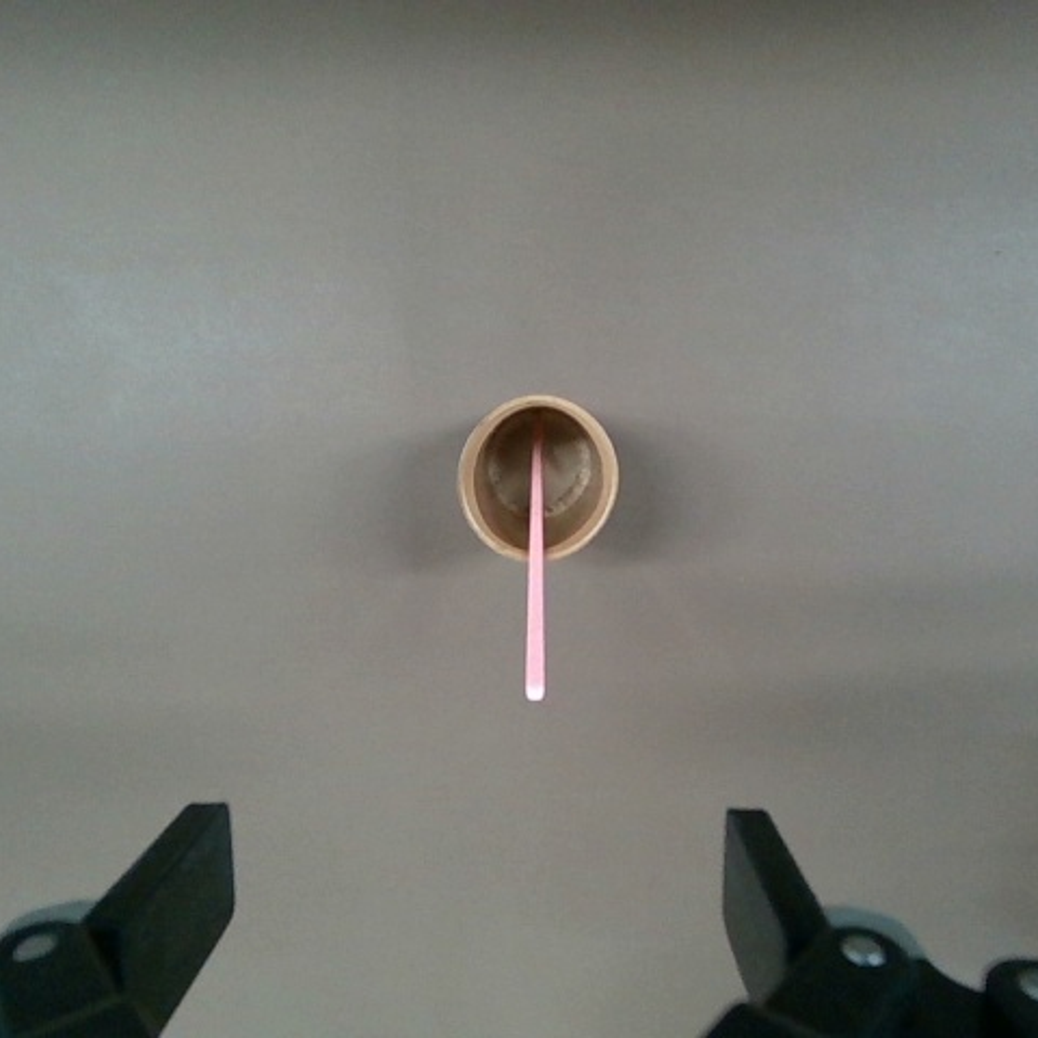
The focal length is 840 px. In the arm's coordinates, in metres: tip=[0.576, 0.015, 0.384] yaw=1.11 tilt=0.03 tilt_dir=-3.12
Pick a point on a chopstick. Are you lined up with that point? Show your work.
Chopstick: at (537, 595)
Spot straight below the gripper: (528, 563)
Offset right in the image ≈ 0.007 m
Offset up in the image ≈ 0.004 m
Image right, in the arm's axes = (cos(yaw), sin(yaw)) = (cos(1.11), sin(1.11)) = (0.445, 0.896)
Image up, in the arm's axes = (-sin(yaw), cos(yaw)) = (-0.896, 0.445)
Move = offset right * image right + offset up * image up = 0.007 * (0.445, 0.896) + 0.004 * (-0.896, 0.445) = (0.000, 0.008) m
New position = tip + move = (0.576, 0.015) + (0.000, 0.008) = (0.576, 0.023) m
Length of the move = sqrt(0.000^2 + 0.008^2) = 0.008 m
Lined up (within 0.02 m)? 0.008 < 0.02, so yes
